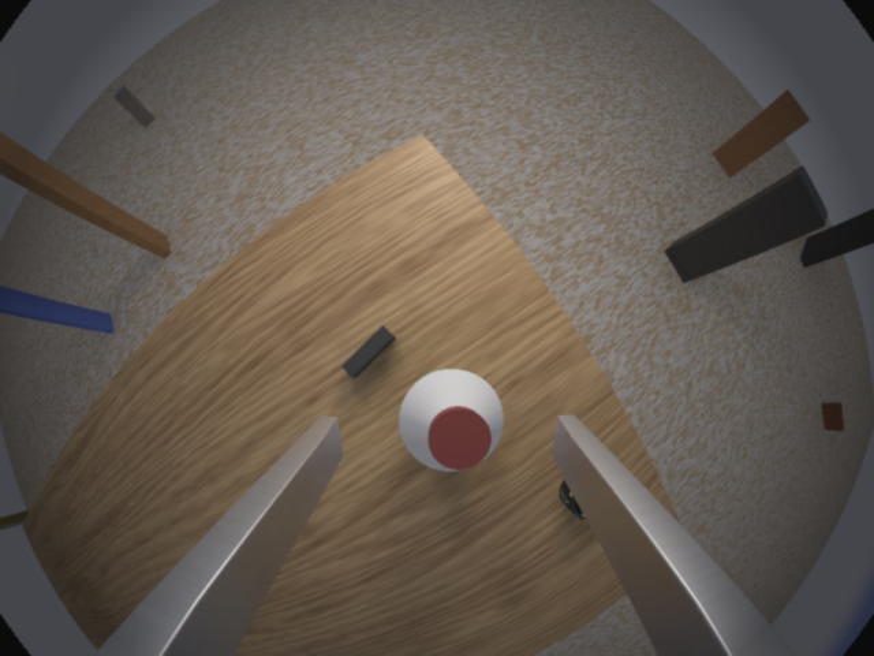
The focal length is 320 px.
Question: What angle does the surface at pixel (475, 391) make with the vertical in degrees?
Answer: 30°

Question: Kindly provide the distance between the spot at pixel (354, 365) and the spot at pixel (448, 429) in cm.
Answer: 17.9 centimetres

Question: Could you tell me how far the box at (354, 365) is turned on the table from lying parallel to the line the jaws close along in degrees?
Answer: 45°

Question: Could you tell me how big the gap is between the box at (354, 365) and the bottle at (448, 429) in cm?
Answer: 4.6 centimetres

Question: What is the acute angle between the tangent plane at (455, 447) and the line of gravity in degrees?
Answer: 90°

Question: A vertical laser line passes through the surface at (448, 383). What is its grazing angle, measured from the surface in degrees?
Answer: 30°

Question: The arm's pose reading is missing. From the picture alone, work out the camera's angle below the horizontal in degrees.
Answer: 83°

